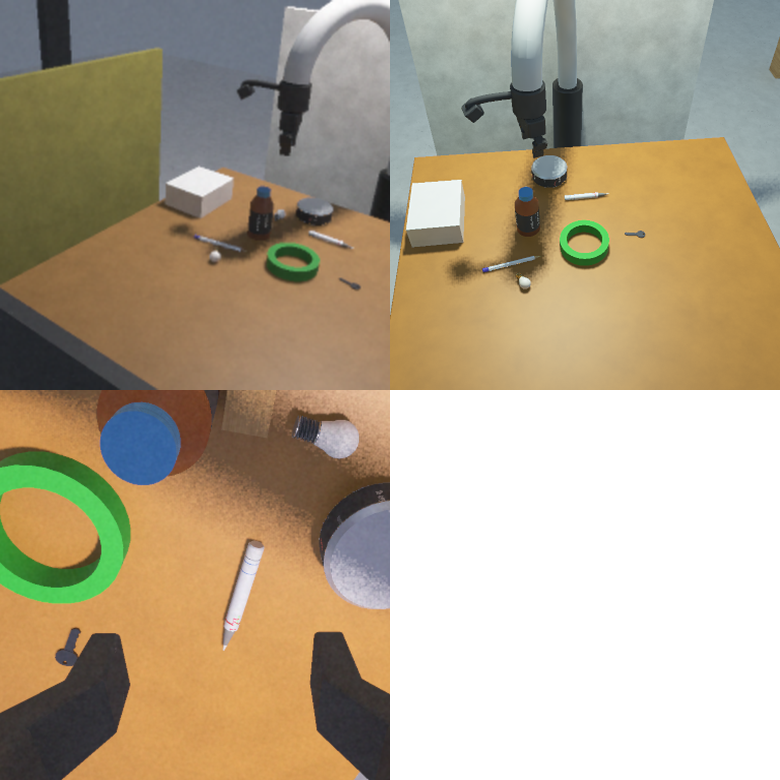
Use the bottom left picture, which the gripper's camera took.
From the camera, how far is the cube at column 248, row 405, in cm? 25.7 cm.
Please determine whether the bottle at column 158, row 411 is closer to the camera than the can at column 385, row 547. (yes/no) Yes.
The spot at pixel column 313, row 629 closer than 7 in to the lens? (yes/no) No.
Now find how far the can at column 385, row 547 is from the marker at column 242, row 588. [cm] 10.8 cm.
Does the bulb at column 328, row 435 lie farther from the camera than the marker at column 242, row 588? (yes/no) No.
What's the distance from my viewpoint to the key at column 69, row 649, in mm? 414 mm.
